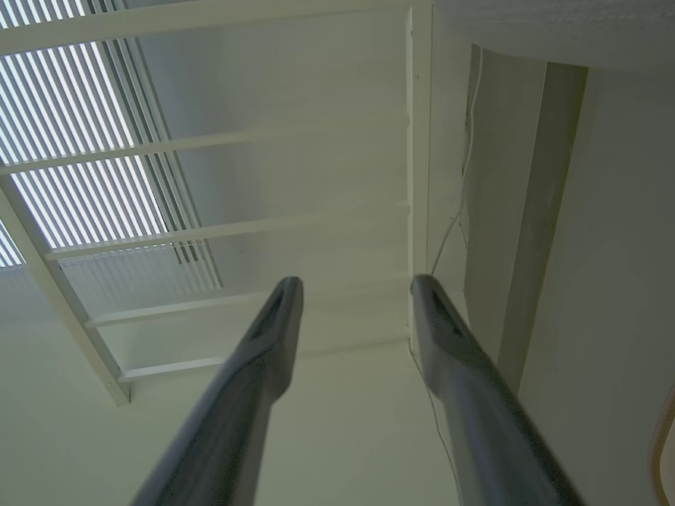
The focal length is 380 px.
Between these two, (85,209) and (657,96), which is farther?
(85,209)

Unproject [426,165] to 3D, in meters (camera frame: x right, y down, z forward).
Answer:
(0.187, -0.183, 0.773)

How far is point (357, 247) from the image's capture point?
43.77 inches

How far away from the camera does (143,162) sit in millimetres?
797

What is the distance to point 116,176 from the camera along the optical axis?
0.802m

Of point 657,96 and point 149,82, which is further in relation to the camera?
point 149,82

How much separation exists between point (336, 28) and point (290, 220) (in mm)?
450

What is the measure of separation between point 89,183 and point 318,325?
2.151 feet

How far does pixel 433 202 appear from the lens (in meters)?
1.025

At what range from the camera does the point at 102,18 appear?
611mm

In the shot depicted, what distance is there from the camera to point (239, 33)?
822mm

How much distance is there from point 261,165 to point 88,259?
1.627 ft

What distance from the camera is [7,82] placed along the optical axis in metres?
0.708

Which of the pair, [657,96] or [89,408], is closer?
[657,96]

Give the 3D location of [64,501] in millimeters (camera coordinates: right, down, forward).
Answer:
(-718, 653, 951)

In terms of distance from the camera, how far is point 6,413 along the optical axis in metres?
1.021

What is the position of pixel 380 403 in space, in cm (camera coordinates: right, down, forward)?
(12.1, 41.6, 102.0)

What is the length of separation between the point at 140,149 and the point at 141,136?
3.50 inches

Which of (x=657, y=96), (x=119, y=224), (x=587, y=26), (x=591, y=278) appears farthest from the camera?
(x=119, y=224)

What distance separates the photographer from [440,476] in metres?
0.974

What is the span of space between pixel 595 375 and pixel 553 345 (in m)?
0.128

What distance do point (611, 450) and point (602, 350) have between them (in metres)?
0.184

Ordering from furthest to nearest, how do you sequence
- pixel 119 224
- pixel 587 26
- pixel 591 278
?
pixel 119 224 > pixel 591 278 > pixel 587 26
